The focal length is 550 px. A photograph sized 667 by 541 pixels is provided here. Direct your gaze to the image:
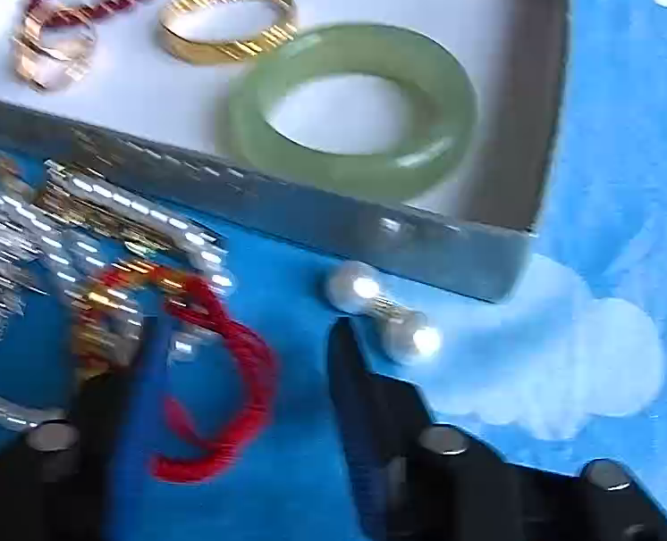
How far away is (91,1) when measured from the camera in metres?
0.247

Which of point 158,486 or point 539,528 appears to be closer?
point 539,528

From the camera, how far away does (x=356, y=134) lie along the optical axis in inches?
7.07

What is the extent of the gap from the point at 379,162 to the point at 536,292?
5.7cm

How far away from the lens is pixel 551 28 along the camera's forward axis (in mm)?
191

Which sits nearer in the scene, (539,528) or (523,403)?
(539,528)

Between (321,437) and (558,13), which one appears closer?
(321,437)

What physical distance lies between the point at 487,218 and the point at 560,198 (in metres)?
0.029

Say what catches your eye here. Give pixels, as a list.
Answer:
- green jade bangle [356, 112]
- grey tray [520, 233]
- gold bangle [231, 24]

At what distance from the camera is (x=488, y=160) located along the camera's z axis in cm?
16.9

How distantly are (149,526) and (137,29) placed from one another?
21.1 cm

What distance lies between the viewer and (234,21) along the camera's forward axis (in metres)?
0.222

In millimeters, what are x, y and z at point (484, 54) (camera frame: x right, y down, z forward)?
(62, -83, 201)

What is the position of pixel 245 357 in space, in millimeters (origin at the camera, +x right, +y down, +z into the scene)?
(-22, 22, 136)

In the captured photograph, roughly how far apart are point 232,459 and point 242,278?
0.052 meters

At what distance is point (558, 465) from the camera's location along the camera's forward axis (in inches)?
4.74

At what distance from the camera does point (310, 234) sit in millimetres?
149

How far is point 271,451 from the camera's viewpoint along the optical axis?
127mm
